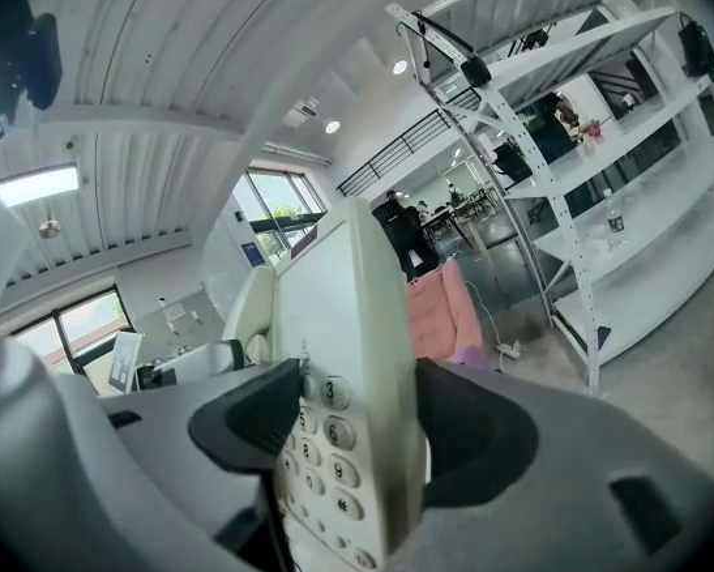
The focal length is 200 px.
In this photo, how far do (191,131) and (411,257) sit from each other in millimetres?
2199

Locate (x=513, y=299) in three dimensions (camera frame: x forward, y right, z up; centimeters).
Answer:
(123.0, 114.4, -12.6)

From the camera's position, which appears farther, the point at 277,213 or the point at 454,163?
the point at 454,163

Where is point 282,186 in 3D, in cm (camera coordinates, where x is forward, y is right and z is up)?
(514.1, -221.8, 292.5)

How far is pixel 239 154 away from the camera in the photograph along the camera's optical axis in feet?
4.795

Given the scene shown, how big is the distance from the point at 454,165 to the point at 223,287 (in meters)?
6.992

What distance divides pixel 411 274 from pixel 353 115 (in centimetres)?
652.5

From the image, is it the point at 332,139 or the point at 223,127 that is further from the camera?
the point at 332,139

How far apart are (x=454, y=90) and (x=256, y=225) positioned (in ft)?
22.934

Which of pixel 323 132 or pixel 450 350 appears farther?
pixel 323 132

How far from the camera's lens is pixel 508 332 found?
122.9 centimetres

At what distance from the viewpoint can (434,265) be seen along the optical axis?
5.721ft

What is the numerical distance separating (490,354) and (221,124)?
9.358 feet

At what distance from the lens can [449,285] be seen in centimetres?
105.8

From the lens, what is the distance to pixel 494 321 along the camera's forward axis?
1.261m

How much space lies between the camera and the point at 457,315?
3.194 feet

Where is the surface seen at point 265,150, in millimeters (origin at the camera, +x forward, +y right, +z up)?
(4482, -2610, 3774)

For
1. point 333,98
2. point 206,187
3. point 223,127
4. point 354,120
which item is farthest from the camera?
point 354,120

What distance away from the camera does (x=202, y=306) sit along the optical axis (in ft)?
6.460

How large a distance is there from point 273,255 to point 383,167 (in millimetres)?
4824

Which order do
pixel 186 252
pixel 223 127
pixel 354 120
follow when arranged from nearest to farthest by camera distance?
pixel 223 127 → pixel 186 252 → pixel 354 120

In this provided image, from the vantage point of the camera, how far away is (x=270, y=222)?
13.854 ft

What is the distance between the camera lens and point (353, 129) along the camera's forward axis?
543.8 centimetres
